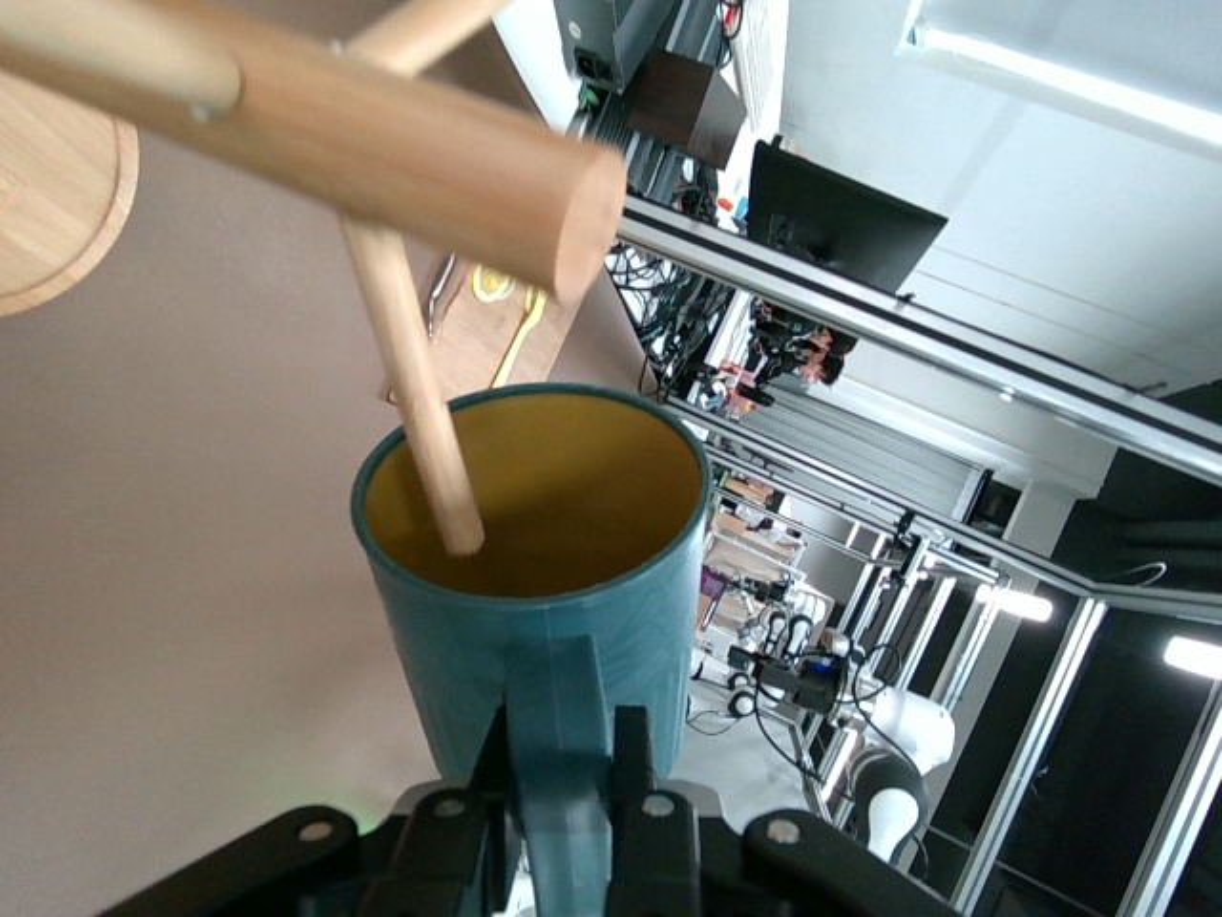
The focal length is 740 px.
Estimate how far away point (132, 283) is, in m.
0.373
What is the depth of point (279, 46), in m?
0.109
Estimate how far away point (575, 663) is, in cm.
13.6
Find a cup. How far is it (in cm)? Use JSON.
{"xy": [562, 625], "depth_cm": 13.9}
